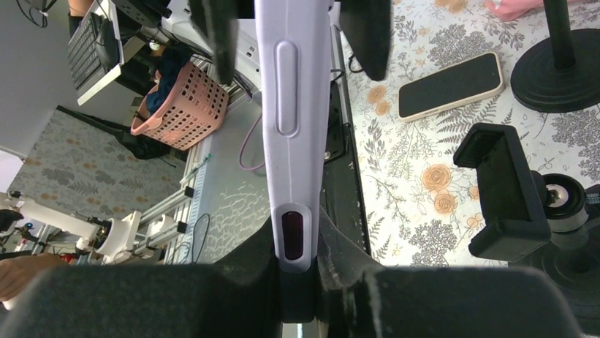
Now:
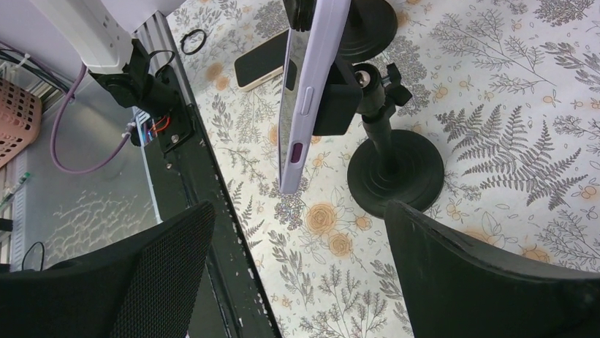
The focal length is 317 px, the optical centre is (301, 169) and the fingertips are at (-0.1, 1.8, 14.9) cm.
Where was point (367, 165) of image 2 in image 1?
[541, 253]
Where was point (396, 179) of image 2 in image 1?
[583, 281]
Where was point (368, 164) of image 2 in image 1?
[542, 251]
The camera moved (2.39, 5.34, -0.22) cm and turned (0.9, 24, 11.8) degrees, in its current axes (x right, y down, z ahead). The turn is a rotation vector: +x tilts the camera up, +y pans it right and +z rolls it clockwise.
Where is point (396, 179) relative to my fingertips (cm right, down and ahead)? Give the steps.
Same point in image 1: (583, 281)
Lens distortion: small
Without the rotation = (583, 281) rotated by (-0.9, -24, -11.8) degrees = (415, 226)
Disparity in y = 226 - 179 = 47 px
Pixels from centre = 226 - 169 = 57 px
Depth = (focal length · move down - pixels from centre · move ahead) / disparity = (317 · 5.34 - 57 · (-0.22)) / 47 = (1692.78 - (-12.54)) / 47 = 1705.32 / 47 = 36.3 cm
Right of the camera = (x - centre x) · depth / focal length = (396 - 301) · 36.3 / 317 = 10.9 cm
Down from the camera = (y - centre y) · depth / focal length = (179 - 169) · 36.3 / 317 = 1.1 cm
From the fingertips = (right, down, depth) - fingertips = (10.9, 1.1, 36.3) - (-0.1, 1.8, 14.9) = (11.0, -0.7, 21.4) cm
Would the fingertips close on that exact spot? no
